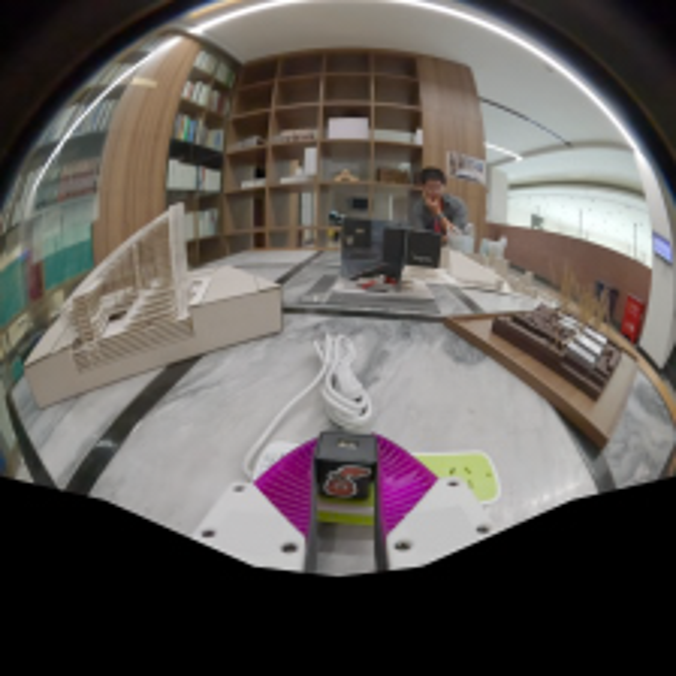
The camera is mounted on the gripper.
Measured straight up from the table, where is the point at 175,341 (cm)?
4 centimetres
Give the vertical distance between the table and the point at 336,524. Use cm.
0 centimetres
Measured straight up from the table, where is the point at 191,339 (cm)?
3 centimetres
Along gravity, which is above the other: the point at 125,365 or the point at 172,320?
The point at 172,320
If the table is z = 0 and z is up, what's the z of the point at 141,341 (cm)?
5 centimetres
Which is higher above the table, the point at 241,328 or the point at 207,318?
The point at 207,318
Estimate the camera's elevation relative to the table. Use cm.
20 centimetres
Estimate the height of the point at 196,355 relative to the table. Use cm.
0 centimetres
